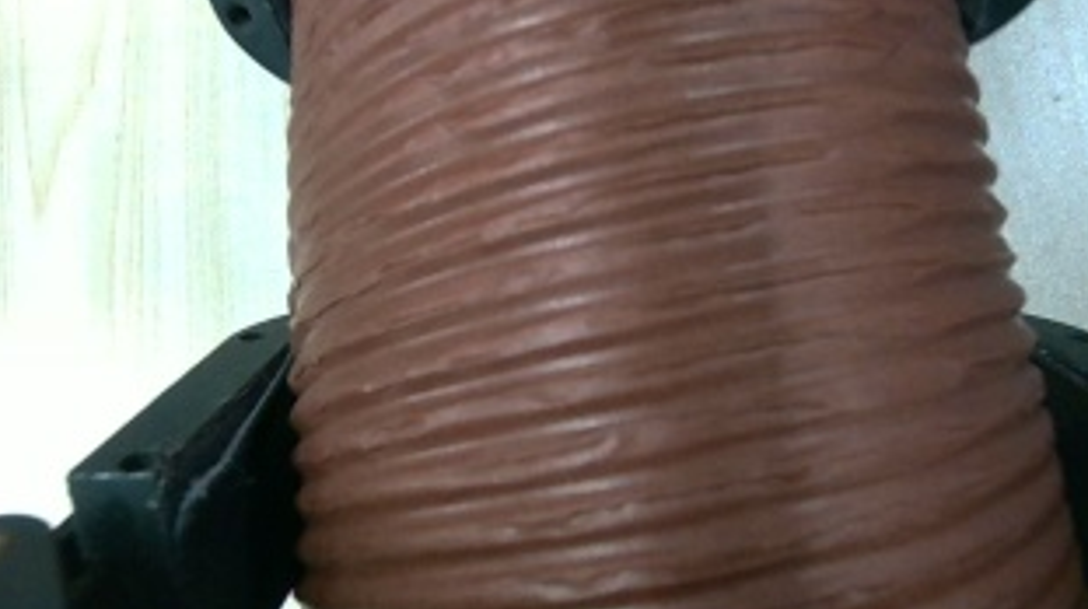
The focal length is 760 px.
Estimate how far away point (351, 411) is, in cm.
6.2
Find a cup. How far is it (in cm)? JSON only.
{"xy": [655, 274], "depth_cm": 5.3}
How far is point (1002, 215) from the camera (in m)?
0.070
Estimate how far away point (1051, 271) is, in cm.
14.7
